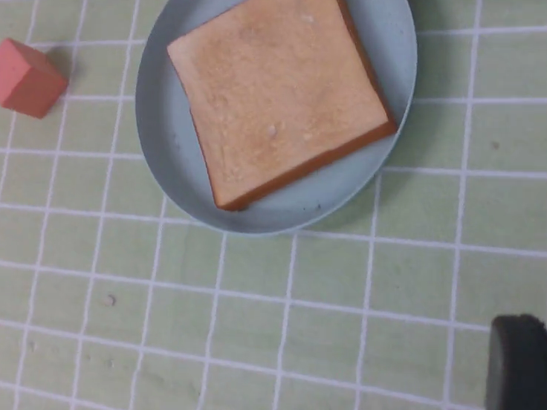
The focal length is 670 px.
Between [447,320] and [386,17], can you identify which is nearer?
[447,320]

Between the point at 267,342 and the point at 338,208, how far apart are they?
0.295ft

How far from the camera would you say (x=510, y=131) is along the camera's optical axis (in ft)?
1.116

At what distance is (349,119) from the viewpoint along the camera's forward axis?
365 mm

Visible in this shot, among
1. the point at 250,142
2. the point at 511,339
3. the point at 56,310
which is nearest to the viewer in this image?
the point at 511,339

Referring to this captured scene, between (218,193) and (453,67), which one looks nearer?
(453,67)

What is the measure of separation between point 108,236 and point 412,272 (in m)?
0.209

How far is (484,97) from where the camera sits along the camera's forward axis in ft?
1.150

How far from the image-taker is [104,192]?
18.30 inches

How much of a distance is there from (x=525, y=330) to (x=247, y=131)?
1.009ft

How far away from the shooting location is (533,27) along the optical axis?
0.345m

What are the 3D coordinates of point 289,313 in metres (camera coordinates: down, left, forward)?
(0.061, -0.009, 0.383)

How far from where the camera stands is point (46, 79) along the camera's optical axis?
483 mm

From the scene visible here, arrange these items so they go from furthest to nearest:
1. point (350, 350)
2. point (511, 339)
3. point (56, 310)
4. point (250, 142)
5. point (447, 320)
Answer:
point (56, 310) > point (250, 142) > point (350, 350) > point (447, 320) > point (511, 339)

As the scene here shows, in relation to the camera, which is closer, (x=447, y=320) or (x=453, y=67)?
(x=447, y=320)

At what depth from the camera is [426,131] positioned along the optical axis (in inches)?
14.26

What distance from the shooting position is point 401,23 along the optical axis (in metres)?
0.375

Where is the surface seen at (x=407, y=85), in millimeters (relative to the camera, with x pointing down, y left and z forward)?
(-66, -74, 365)

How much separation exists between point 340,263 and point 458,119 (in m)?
0.102

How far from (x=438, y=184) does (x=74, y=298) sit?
9.96 inches

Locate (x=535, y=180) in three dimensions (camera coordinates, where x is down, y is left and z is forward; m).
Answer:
(-0.012, -0.132, 0.329)

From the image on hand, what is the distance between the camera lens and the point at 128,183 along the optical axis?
0.456 meters

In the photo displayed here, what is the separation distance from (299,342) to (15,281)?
0.222 metres
